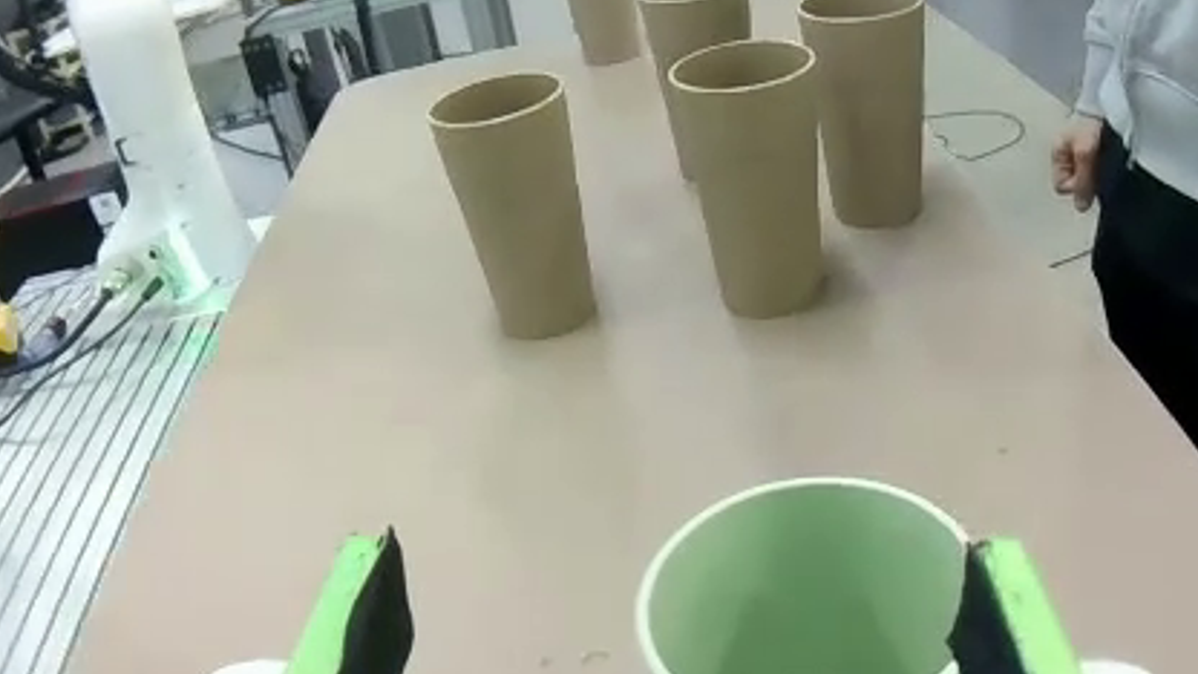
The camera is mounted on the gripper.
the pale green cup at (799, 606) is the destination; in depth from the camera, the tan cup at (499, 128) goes closer
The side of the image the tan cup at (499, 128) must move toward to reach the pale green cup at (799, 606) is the right.
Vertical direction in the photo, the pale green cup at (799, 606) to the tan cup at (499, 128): up.
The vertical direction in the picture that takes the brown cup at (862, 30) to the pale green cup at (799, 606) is down.
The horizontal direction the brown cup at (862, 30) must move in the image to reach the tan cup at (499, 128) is left.
